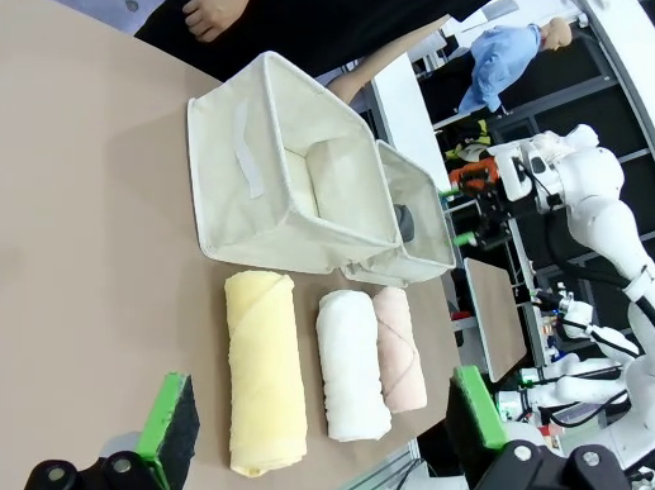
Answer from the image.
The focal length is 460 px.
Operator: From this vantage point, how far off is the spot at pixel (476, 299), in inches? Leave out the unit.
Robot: 80.2
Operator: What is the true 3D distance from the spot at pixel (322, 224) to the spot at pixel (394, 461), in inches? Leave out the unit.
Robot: 30.4
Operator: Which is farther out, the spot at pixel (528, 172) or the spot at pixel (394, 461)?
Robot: spot at pixel (394, 461)
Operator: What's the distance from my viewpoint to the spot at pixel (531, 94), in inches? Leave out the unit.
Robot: 157.9
